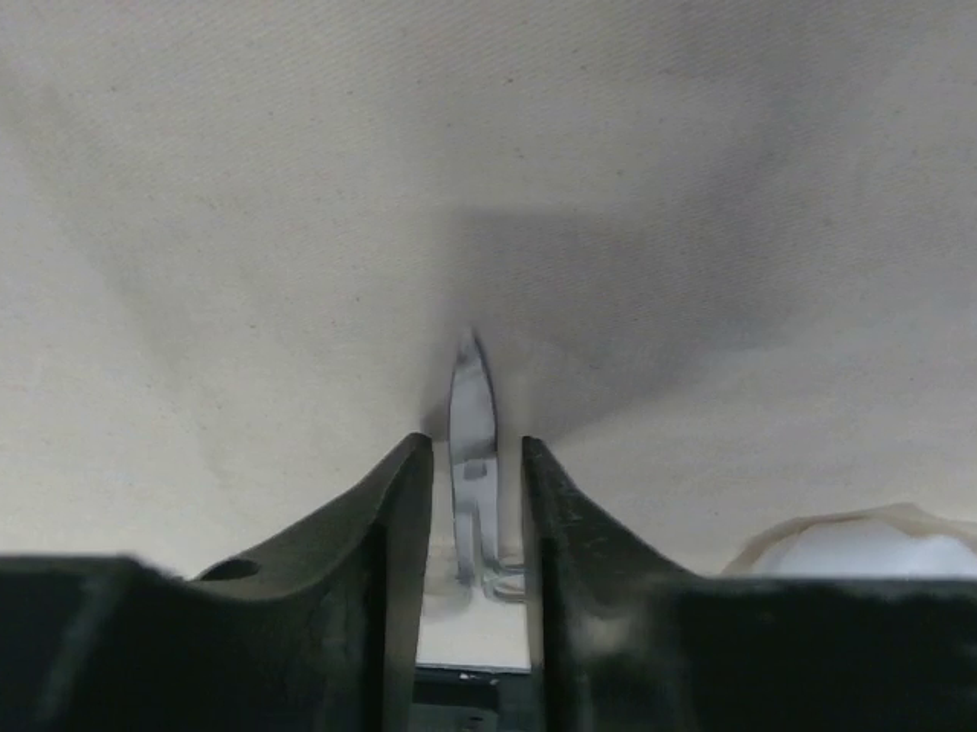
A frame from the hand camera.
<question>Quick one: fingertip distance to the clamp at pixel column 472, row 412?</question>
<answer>11 millimetres</answer>
